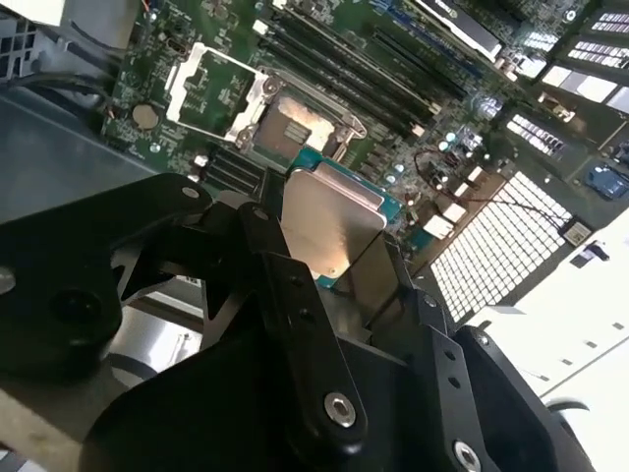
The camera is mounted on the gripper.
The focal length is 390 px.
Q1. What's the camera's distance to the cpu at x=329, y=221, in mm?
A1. About 146 millimeters

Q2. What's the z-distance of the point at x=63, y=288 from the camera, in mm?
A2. About 63 millimeters

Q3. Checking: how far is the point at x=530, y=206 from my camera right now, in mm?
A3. About 276 millimeters

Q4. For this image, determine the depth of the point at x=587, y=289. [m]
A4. About 0.460 meters

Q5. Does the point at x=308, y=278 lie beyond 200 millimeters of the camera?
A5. No

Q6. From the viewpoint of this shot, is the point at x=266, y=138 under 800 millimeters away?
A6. Yes

